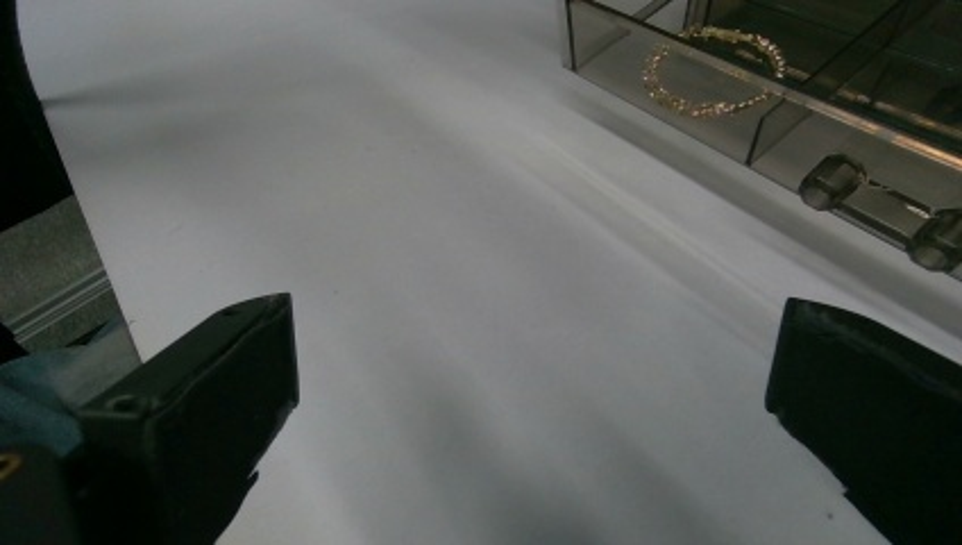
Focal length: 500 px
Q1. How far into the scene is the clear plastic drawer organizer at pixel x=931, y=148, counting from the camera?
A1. 4.0 inches

